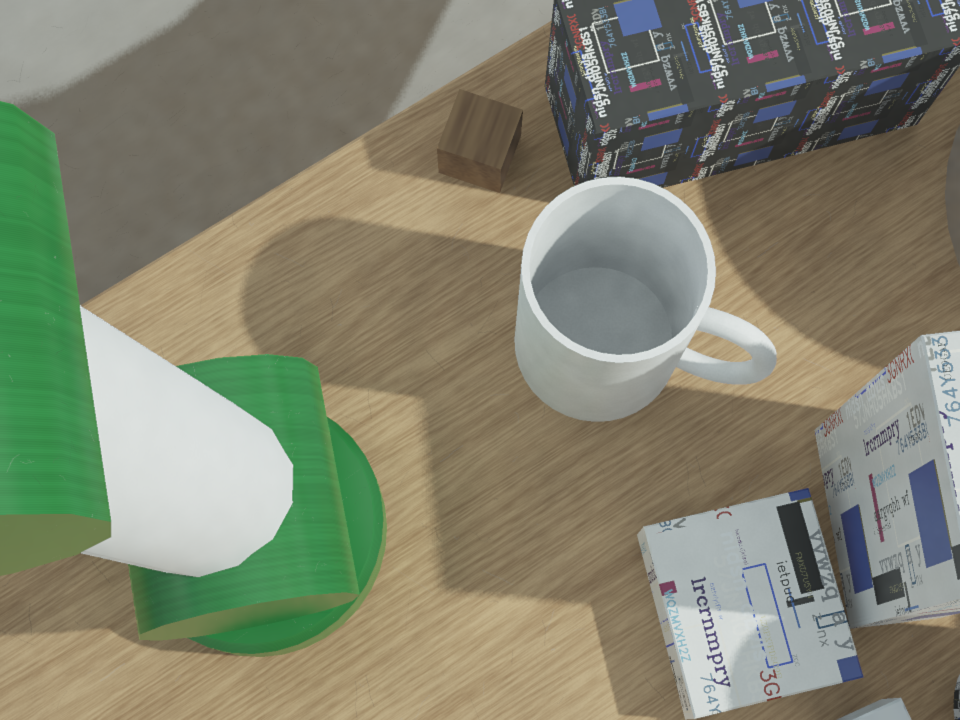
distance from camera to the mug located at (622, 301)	0.692 m
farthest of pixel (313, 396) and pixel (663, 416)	pixel (663, 416)
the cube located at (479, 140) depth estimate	0.682 m
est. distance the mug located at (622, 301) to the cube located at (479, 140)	0.099 m
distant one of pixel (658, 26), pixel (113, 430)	pixel (658, 26)
